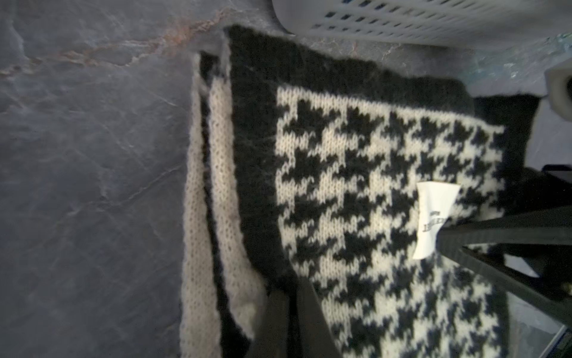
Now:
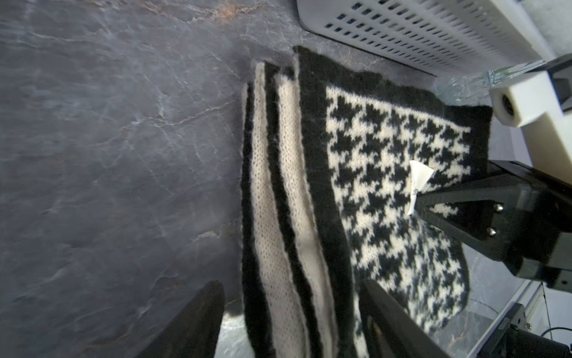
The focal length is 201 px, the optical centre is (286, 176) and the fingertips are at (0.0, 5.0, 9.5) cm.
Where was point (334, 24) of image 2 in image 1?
[324, 23]
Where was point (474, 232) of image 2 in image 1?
[539, 285]
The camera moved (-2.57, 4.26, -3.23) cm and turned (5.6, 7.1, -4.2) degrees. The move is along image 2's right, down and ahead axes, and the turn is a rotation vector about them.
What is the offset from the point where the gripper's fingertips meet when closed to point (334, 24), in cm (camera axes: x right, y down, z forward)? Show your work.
Same point in image 1: (324, 23)
Lens distortion: small, but non-square pixels can throw off triangulation
Depth by eye ≈ 16.2 cm
Right of the camera ≈ 3.8 cm
Down from the camera ≈ -11.5 cm
Offset = (right, down, depth) − fingertips = (3.8, -11.5, 16.2) − (0.0, 5.0, 9.5) = (3.8, -16.5, 6.7) cm
Between the fingers? no
